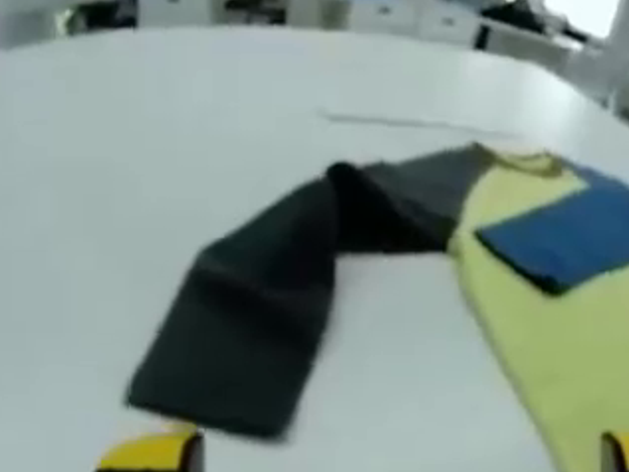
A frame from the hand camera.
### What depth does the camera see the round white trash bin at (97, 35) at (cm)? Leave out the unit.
Not in this picture

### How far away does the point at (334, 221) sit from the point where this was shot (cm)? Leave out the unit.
27.0

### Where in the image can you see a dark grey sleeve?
(264, 290)

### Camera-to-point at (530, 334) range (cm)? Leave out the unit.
24.2

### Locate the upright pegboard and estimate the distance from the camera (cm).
No upright pegboard in view

